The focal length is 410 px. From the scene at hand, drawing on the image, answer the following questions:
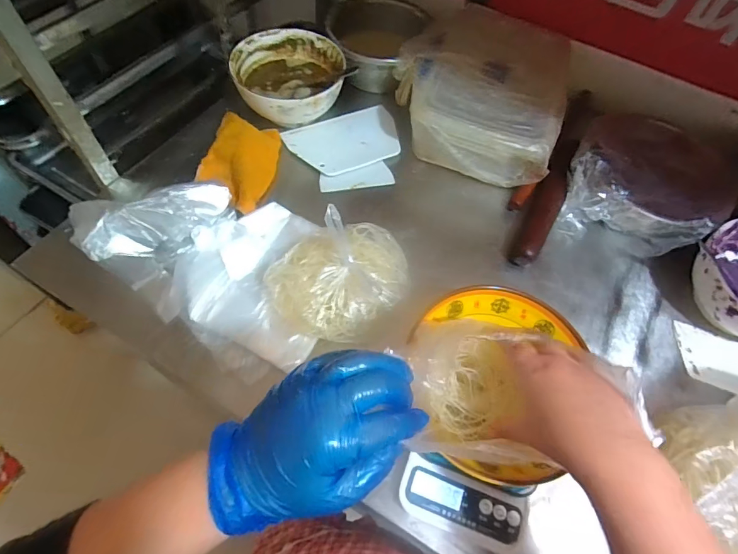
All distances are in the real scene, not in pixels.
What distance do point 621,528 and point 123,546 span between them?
305 mm

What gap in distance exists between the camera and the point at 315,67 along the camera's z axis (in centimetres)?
72.6

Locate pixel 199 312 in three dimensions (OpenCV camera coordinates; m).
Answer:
(-0.214, 0.045, 0.523)

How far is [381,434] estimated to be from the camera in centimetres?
24.0

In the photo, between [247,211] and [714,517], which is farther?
[247,211]

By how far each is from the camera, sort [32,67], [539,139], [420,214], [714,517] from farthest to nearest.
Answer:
[420,214] → [539,139] → [32,67] → [714,517]

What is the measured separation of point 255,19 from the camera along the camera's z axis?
1029mm

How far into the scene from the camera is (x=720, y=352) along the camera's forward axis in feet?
1.809

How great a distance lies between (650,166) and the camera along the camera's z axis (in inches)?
24.83

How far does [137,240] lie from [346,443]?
0.425 metres

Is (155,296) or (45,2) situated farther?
(45,2)

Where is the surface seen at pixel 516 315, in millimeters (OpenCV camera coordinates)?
(165, 43, 464)

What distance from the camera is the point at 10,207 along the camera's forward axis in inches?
45.38

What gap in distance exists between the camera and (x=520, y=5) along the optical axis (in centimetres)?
75.6

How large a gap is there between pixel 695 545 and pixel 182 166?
78.8 cm

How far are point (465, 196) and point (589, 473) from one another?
473 mm

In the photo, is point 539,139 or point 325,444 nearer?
point 325,444

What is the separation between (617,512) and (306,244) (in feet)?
1.314

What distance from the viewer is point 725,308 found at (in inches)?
20.56

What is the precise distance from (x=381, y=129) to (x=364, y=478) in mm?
602

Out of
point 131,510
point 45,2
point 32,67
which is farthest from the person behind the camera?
point 45,2

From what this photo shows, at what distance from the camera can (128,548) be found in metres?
0.248

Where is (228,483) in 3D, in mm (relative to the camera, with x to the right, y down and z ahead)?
(-84, 124, 248)
